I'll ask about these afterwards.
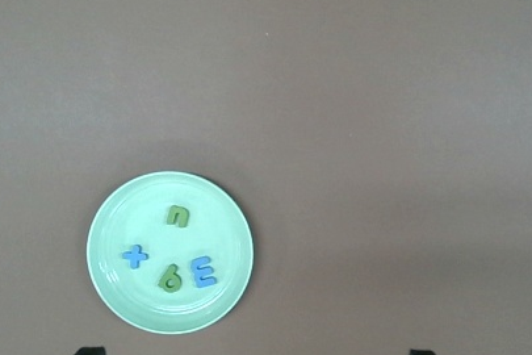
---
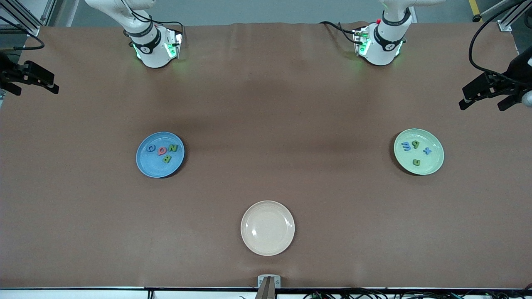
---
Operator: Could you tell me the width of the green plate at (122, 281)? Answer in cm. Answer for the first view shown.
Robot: Approximately 20.0 centimetres
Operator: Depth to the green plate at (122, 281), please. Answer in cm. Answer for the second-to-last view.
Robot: Approximately 63.2 centimetres
